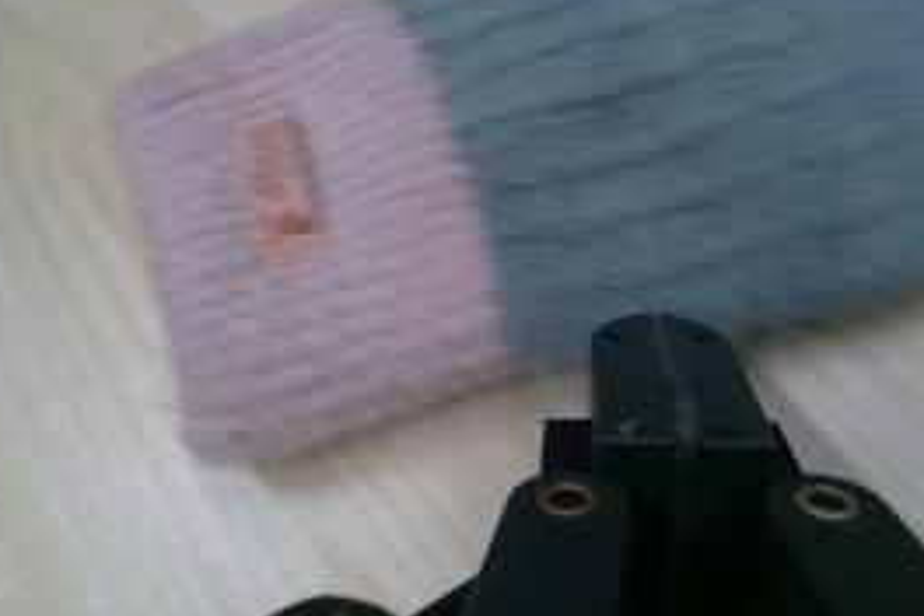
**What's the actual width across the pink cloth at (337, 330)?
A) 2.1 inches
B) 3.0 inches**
A

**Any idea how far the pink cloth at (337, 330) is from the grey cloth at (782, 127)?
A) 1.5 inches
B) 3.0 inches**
B

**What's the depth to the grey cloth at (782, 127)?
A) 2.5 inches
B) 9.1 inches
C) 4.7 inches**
C

